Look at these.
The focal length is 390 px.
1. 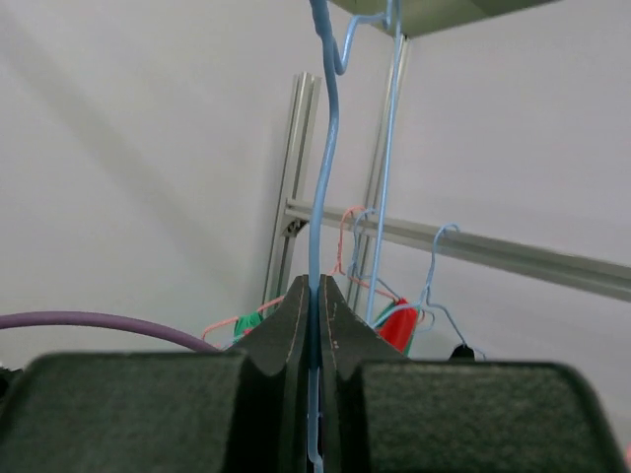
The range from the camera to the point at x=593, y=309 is 60 centimetres.
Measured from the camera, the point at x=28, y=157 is 55 centimetres away.
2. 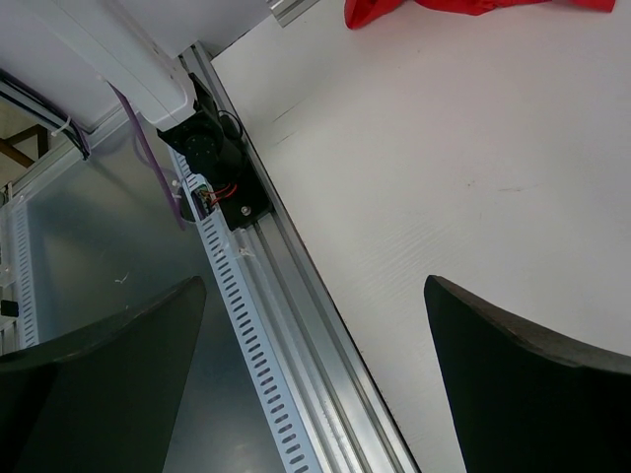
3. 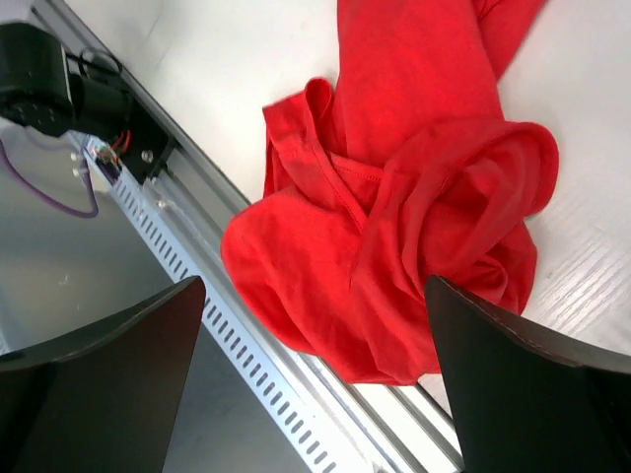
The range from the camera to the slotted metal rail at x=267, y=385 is 36 centimetres.
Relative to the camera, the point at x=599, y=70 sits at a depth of 25 centimetres.
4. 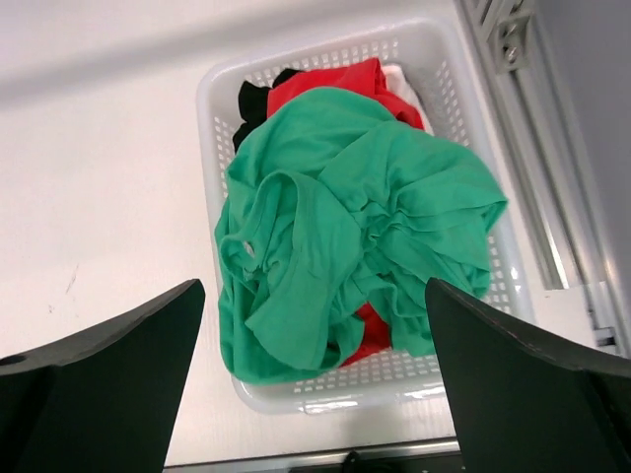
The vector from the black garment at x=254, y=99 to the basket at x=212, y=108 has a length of 5 centimetres.
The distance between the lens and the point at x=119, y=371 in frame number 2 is 9 centimetres.
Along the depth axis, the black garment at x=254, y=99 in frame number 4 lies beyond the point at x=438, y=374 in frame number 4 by 7 centimetres.
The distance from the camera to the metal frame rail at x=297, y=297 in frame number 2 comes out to 47 centimetres.
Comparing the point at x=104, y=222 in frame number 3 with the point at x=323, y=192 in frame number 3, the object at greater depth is the point at x=104, y=222 in frame number 3.
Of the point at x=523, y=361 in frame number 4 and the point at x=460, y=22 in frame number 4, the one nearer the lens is the point at x=523, y=361 in frame number 4.
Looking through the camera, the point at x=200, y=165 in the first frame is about 71 centimetres away.
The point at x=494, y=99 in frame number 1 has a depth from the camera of 79 centimetres.
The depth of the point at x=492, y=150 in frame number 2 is 44 centimetres.
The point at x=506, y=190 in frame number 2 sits 42 centimetres from the camera.
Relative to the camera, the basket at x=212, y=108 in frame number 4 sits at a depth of 39 centimetres.
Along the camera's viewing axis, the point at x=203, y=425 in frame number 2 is 46 centimetres out.
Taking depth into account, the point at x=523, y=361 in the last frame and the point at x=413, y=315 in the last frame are 25 centimetres apart.
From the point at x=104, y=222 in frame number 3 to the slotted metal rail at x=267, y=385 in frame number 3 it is 30 centimetres.
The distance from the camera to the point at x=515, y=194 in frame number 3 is 23 centimetres.
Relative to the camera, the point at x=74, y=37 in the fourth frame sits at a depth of 57 centimetres.
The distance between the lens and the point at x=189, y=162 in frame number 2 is 47 centimetres.
